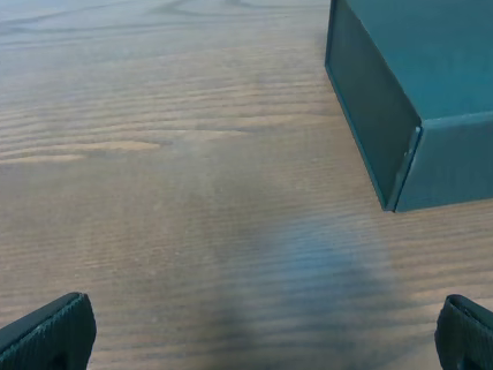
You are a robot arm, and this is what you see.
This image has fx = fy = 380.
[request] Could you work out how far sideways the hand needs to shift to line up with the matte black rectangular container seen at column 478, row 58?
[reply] right 13.1 centimeters
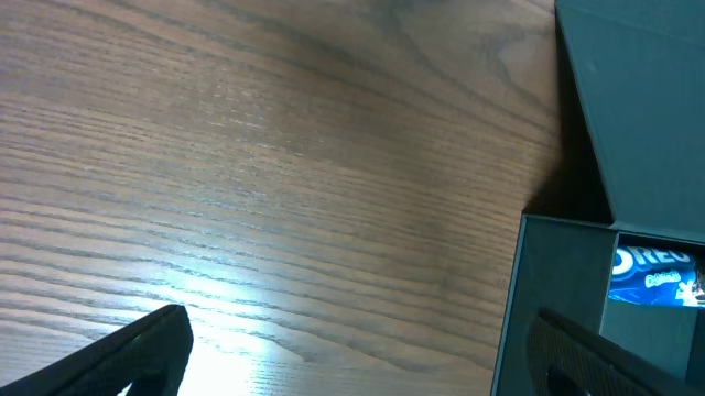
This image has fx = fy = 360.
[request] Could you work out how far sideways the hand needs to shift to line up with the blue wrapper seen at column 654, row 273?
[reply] right 21.9 centimeters
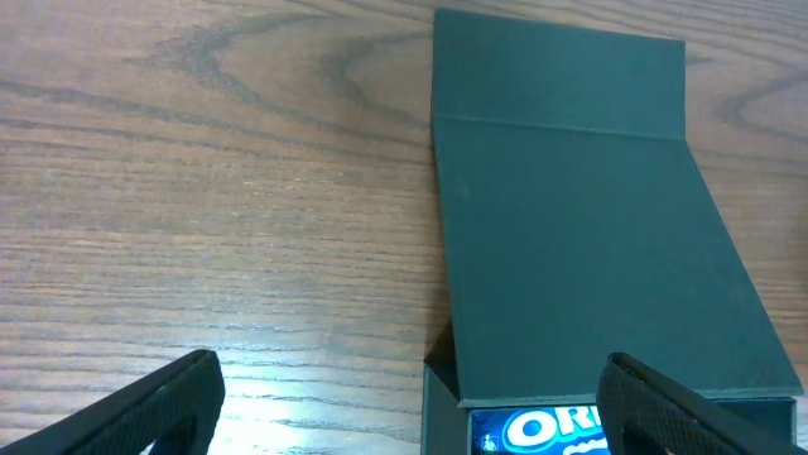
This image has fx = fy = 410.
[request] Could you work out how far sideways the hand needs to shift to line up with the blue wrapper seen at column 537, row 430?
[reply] right 7.8 centimeters
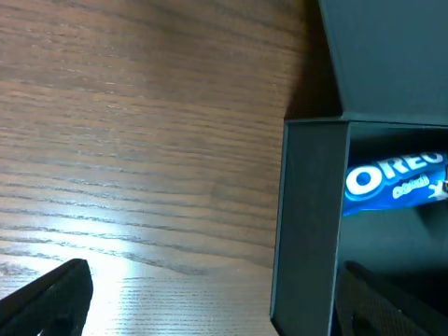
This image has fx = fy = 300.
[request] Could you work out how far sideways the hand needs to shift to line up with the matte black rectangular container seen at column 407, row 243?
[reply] right 19.2 centimeters
